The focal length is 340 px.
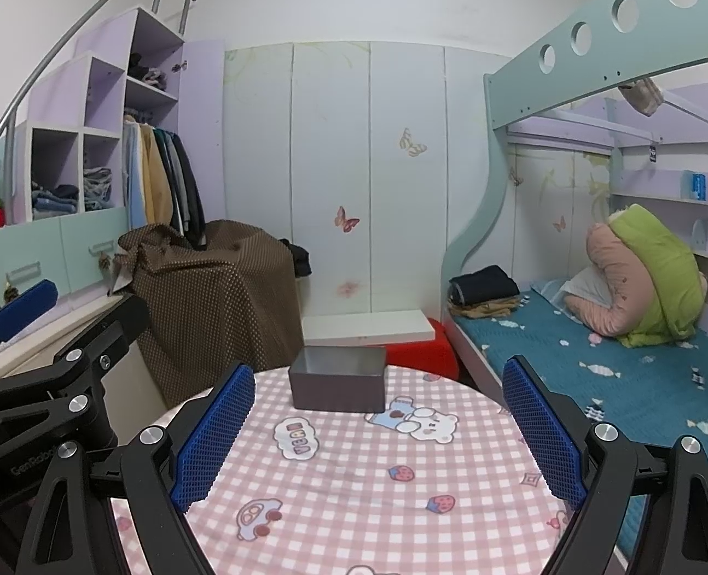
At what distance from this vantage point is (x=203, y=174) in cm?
155.1

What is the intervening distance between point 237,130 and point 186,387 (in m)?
1.278

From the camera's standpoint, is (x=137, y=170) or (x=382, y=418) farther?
(x=137, y=170)

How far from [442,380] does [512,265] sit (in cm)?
146.9

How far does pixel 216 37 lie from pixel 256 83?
436 mm

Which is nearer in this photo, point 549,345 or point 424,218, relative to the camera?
point 549,345

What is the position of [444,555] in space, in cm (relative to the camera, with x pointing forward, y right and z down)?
(24.1, 8.2, 25.9)

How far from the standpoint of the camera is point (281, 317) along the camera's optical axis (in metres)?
1.265

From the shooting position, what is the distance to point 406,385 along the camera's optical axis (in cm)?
55.7

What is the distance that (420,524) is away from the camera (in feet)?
0.929

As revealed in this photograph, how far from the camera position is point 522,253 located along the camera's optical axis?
1771 mm

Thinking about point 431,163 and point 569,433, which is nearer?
point 569,433

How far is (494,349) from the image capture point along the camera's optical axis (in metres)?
1.233

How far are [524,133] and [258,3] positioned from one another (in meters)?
1.704

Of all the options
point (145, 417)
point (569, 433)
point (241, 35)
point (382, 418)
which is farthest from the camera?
point (241, 35)

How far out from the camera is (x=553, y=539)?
0.223 m

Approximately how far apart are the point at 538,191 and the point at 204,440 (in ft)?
6.614

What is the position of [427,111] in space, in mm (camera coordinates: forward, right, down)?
(1567, 374, -922)

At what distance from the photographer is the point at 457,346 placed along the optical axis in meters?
1.586

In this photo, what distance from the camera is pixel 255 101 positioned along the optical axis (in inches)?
60.35

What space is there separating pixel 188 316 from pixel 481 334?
1153 millimetres

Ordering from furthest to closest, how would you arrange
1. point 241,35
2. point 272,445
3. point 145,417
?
1. point 241,35
2. point 145,417
3. point 272,445

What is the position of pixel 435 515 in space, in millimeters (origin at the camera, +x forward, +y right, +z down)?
(294, 83, 245)
